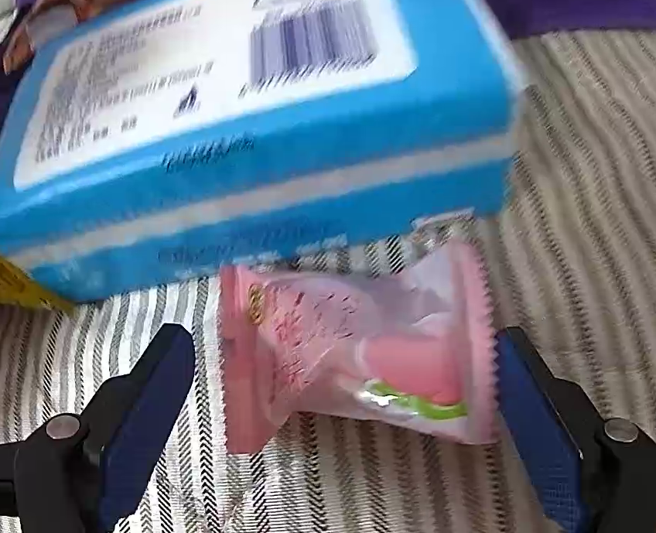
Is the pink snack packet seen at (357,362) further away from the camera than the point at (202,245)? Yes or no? no
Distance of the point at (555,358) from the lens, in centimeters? 11.8 cm
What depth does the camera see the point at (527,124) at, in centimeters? 15.1 cm
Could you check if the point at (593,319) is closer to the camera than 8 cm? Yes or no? no
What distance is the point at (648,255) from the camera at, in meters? 0.122 m
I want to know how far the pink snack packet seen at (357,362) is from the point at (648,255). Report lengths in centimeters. 9.5 cm
